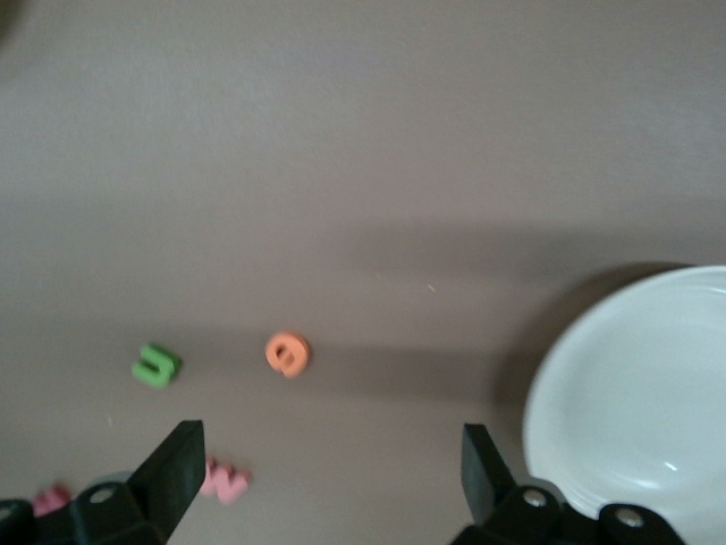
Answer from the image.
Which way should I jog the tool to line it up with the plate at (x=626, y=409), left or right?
right
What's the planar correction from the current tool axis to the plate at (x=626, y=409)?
Right by 17.8 centimeters, down by 3.9 centimeters.
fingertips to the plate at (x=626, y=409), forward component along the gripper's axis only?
10.8 centimeters.
